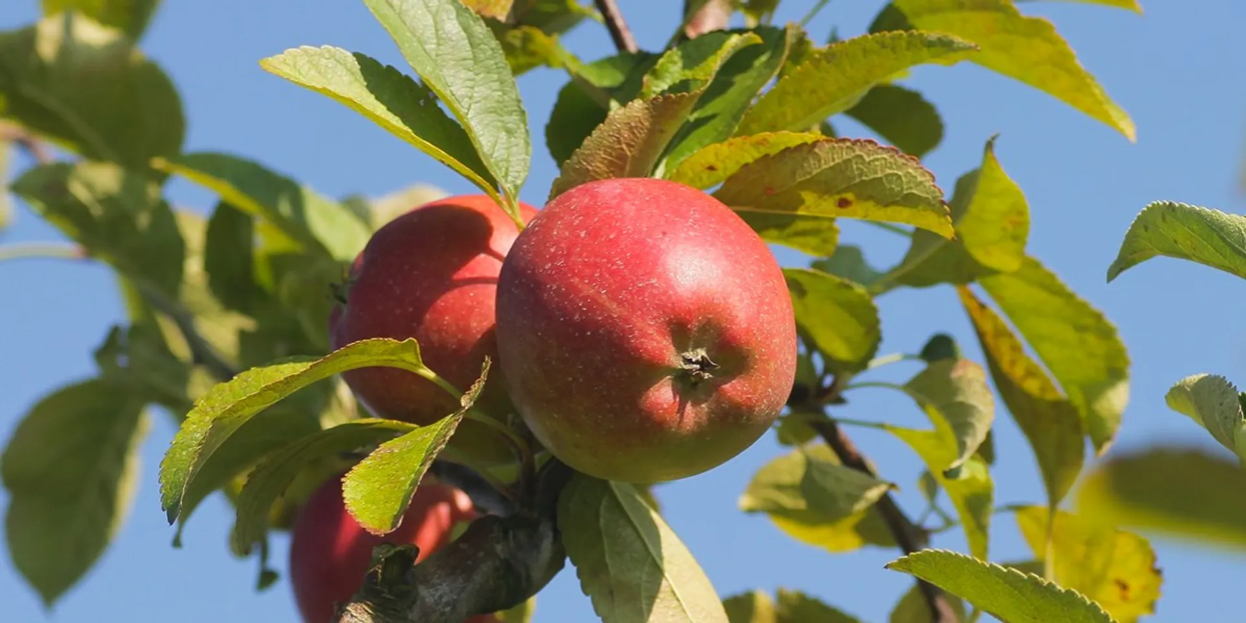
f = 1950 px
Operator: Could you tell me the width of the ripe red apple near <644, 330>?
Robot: about 7.2 centimeters
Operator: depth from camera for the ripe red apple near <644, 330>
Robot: about 44.4 centimeters
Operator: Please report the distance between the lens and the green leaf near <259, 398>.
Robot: about 43.5 centimeters
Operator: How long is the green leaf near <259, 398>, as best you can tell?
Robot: about 6.4 centimeters
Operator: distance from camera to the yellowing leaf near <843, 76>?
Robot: about 52.1 centimeters
